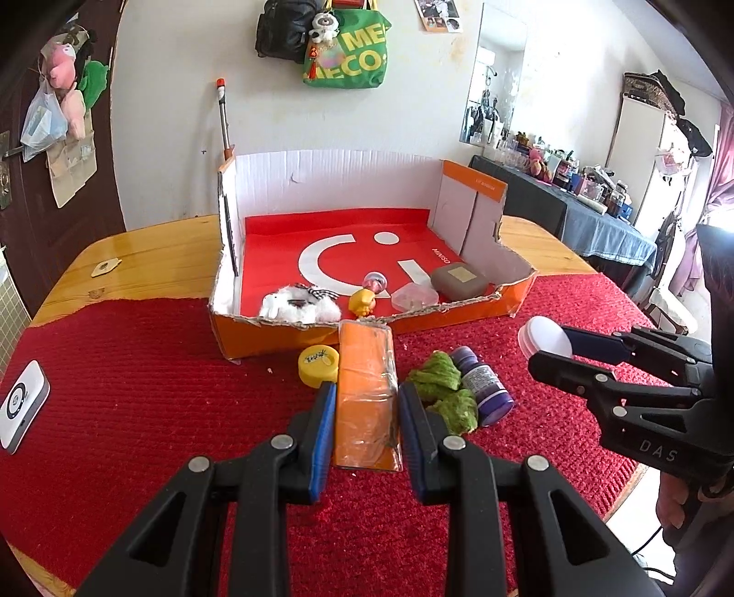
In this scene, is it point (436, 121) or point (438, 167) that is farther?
point (436, 121)

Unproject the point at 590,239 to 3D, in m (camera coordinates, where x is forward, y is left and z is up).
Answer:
(0.852, -0.908, 0.323)

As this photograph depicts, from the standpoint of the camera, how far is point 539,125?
1086 mm

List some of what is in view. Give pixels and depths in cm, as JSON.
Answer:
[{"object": "orange packet", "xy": [366, 395], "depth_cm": 11.7}, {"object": "red mat", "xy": [138, 391], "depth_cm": 15.2}, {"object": "cardboard box", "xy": [257, 338], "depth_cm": 17.2}]

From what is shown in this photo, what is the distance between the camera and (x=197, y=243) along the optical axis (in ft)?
1.05

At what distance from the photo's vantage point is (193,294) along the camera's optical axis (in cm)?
24.5

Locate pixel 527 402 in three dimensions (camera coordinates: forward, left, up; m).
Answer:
(0.186, -0.124, -0.065)

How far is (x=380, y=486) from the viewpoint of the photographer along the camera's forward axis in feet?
0.45

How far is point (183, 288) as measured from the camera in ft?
0.82

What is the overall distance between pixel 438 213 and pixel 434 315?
9.12 inches

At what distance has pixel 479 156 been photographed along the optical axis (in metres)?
1.17

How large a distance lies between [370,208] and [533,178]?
1.14 meters

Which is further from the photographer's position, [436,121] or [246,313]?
[436,121]

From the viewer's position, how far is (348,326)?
0.455 feet

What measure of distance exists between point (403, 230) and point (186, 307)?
0.937ft

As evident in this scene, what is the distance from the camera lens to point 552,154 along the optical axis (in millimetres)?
1079

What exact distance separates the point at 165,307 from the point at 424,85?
133.4cm

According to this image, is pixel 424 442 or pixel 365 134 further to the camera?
pixel 365 134
